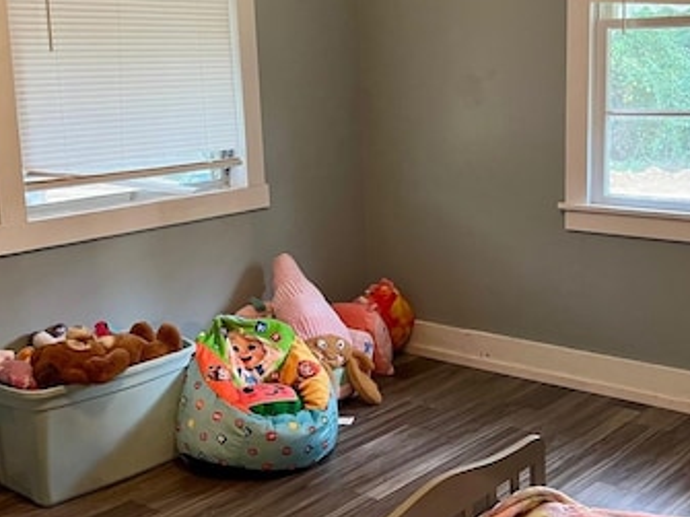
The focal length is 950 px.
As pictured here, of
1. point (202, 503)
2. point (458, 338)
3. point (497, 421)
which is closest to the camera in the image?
point (202, 503)

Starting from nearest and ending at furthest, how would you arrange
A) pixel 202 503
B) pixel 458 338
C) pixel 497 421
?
pixel 202 503, pixel 497 421, pixel 458 338

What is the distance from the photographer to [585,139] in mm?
3715

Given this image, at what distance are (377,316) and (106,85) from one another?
1.53 metres

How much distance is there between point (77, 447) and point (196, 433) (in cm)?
38

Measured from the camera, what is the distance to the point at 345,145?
4.40 meters

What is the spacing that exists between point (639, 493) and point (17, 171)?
7.45 ft

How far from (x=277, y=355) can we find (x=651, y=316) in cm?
147

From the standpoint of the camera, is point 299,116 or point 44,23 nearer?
point 44,23

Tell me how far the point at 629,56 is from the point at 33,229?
88.6 inches

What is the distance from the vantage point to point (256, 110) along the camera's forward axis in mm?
3974

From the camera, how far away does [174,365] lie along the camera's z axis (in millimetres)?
3339

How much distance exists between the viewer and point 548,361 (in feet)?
13.2

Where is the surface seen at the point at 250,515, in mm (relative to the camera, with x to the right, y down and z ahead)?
(-286, 788, 2988)

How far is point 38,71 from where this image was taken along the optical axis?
330 cm

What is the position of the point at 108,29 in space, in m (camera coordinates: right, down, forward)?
(-0.84, -0.82, 3.48)

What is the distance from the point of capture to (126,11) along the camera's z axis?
3.52m

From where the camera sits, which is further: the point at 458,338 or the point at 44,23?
the point at 458,338

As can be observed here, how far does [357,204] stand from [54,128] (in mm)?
1578

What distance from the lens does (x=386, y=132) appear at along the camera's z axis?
174 inches

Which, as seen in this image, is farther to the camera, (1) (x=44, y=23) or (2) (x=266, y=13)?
(2) (x=266, y=13)

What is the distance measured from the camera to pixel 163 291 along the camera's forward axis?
374 cm

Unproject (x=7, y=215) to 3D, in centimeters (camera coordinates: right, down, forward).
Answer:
(-110, -14, 323)
